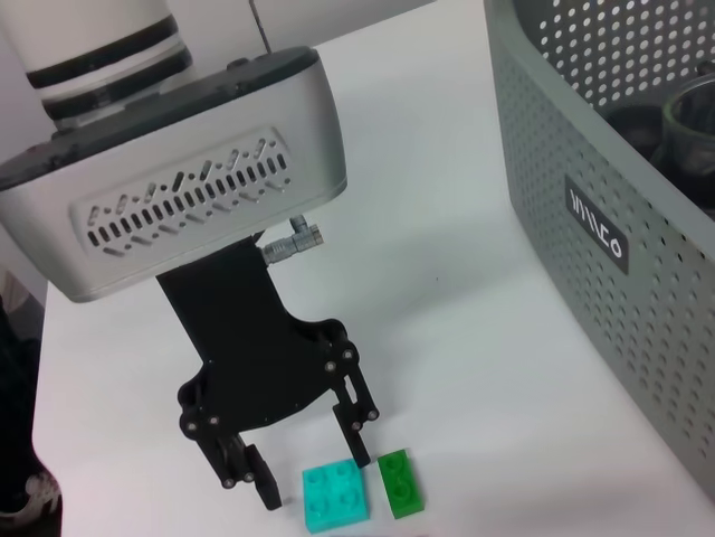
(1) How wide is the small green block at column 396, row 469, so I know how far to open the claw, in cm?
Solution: 1.5 cm.
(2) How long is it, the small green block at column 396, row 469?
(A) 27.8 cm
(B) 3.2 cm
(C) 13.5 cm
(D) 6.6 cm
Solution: (B)
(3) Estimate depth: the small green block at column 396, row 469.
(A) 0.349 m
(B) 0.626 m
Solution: (A)
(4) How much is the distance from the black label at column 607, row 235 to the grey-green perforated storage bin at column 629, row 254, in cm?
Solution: 1.8 cm.
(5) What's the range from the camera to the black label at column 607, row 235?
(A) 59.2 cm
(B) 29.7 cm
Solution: (B)
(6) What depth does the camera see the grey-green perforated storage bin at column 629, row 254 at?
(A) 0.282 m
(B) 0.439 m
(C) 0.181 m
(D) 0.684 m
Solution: (A)
